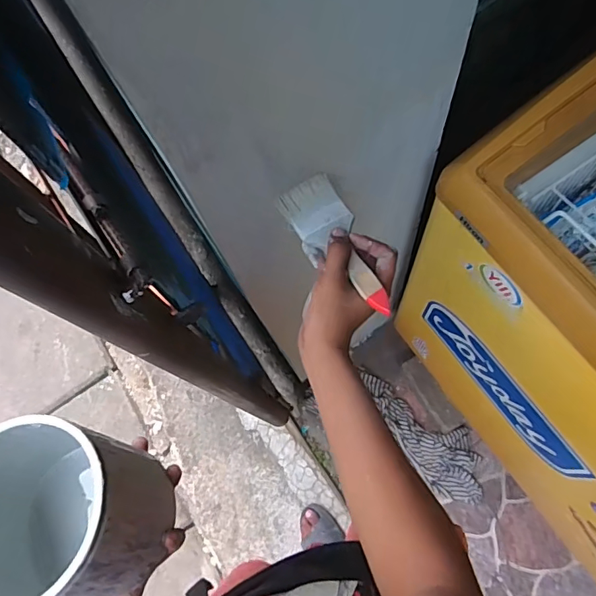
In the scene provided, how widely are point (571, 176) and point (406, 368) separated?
0.657 m

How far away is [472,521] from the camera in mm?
1208

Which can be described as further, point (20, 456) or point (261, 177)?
point (261, 177)

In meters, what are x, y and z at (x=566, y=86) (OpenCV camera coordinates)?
(0.341, -0.268, 0.602)

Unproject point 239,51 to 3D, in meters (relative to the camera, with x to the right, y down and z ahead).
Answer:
(-0.049, -0.206, 0.396)

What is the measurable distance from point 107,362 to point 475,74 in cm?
148.9

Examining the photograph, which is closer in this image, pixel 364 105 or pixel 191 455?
pixel 364 105

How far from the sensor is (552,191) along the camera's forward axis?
73.6 cm

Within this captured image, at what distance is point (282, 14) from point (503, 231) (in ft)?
1.225

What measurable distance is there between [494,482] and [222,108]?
1164mm

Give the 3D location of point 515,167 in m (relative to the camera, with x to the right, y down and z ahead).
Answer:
(0.278, -0.167, 0.606)

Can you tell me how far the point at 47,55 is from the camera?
44.2 cm

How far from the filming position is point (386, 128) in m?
0.535

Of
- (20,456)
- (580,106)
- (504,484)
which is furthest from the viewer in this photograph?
(504,484)

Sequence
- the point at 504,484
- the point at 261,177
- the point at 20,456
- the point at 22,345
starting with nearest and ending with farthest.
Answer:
1. the point at 20,456
2. the point at 261,177
3. the point at 504,484
4. the point at 22,345

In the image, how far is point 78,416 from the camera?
1.683 metres

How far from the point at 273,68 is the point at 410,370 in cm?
99.3

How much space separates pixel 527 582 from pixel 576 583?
0.113m

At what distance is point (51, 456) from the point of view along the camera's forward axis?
1.410 ft

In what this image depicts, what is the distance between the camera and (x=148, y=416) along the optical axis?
1672 mm

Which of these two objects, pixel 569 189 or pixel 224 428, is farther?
pixel 224 428

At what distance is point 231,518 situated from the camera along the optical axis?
1419 mm

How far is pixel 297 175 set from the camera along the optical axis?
51.3cm
